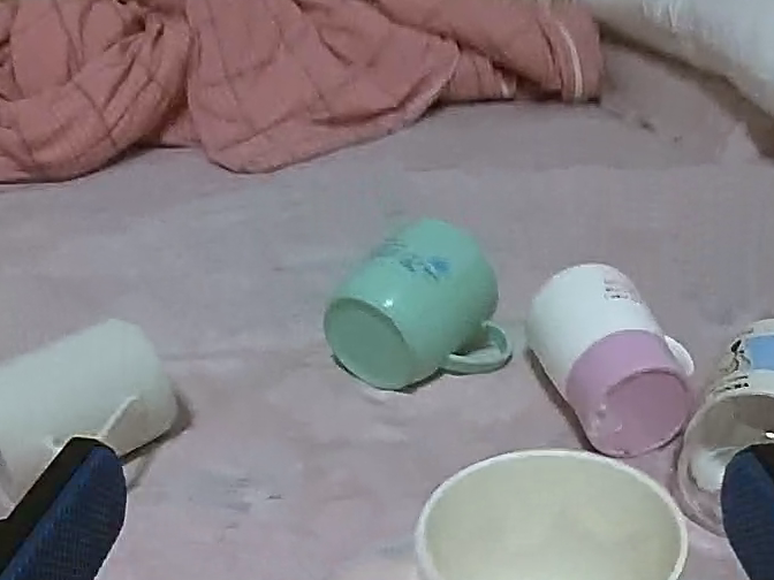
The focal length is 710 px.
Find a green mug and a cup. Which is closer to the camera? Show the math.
Green mug: pixel (418, 305), depth: about 43.0 cm
Cup: pixel (539, 570), depth: about 24.0 cm
Compare the depths: 24.0 < 43.0
Closer: cup
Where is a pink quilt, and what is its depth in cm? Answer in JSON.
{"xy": [53, 82], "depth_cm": 91.9}
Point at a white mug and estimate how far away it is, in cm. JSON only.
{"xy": [98, 383], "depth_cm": 34.1}
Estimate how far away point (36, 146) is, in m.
0.869
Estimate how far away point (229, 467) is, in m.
0.369
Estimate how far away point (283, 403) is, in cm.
43.5
